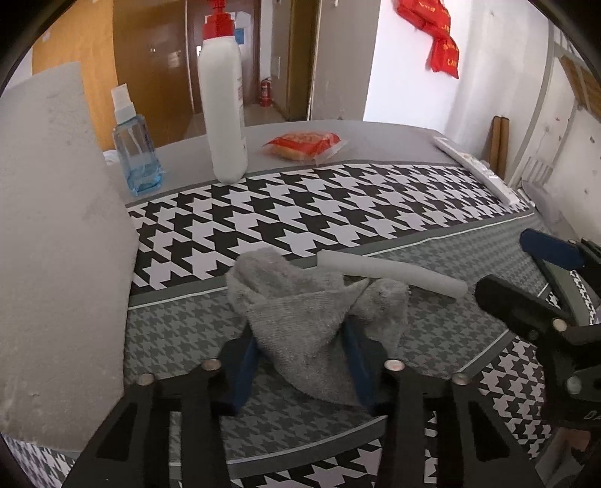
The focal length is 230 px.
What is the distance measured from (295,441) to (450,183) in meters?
0.326

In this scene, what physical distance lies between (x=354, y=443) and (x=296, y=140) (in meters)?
0.275

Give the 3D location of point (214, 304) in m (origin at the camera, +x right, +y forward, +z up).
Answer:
(-0.055, 0.135, -0.027)

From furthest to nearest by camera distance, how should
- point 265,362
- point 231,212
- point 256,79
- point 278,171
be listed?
point 256,79 → point 278,171 → point 231,212 → point 265,362

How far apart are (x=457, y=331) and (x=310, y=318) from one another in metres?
0.106

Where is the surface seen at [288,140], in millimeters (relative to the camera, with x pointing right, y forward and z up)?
(-16, 239, 137)

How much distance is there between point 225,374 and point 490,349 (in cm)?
17.1

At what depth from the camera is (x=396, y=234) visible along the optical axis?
0.593ft

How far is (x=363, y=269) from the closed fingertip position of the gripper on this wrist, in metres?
0.051

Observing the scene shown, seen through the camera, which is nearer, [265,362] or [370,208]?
[265,362]

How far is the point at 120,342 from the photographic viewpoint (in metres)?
0.104

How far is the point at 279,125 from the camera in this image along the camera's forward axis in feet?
1.049

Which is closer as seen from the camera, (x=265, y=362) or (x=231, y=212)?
(x=265, y=362)

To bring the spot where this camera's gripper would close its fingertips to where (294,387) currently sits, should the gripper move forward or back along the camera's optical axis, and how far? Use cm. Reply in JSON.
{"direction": "back", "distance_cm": 2.3}

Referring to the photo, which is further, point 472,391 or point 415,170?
point 415,170

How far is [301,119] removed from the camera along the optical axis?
7.620 feet

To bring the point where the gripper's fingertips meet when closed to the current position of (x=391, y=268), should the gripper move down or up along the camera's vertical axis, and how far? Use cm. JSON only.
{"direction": "up", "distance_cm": 3.0}

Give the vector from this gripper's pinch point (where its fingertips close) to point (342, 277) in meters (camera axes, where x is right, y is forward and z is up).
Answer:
(0.023, 0.002, 0.025)

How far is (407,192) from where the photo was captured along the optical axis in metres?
0.221

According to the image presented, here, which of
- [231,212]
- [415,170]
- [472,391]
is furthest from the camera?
[415,170]

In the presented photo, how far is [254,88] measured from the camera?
8.886 feet

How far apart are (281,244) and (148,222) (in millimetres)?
131

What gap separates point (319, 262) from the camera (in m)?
0.149

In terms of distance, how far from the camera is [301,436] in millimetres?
91

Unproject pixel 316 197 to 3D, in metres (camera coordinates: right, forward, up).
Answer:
(0.012, 0.205, 0.058)

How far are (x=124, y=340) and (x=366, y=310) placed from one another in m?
0.151

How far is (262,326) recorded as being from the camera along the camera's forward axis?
0.336ft
